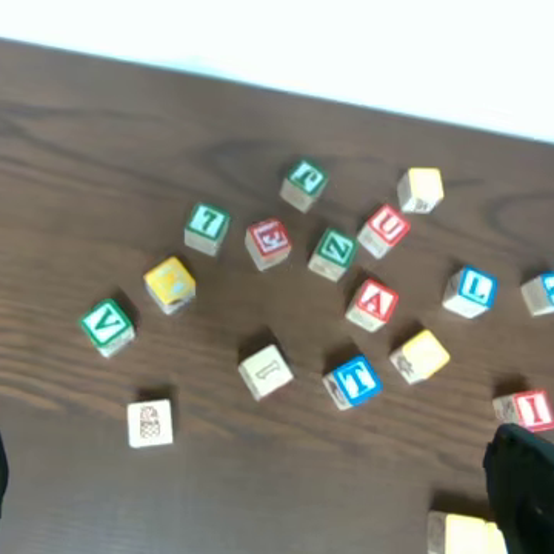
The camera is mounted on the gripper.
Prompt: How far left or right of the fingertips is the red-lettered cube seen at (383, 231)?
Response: To line the gripper up with the red-lettered cube seen at (383, 231), it needs to move 125 millimeters to the right.

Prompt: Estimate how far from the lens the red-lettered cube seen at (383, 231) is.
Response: The depth of the red-lettered cube seen at (383, 231) is 440 millimeters.

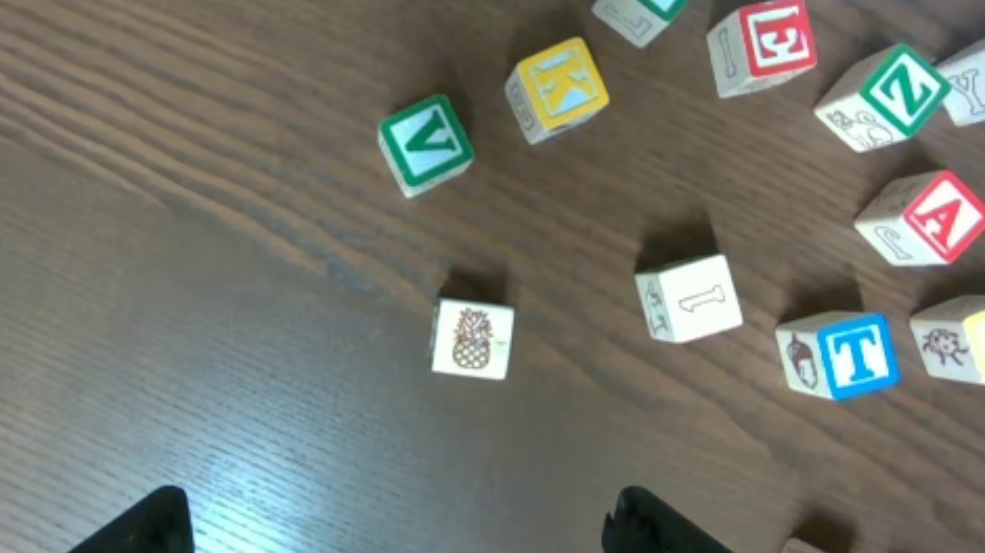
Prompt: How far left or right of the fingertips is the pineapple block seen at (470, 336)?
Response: To line the gripper up with the pineapple block seen at (470, 336), it needs to move 31 millimeters to the right.

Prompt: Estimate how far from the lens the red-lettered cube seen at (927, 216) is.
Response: The depth of the red-lettered cube seen at (927, 216) is 281 millimeters.

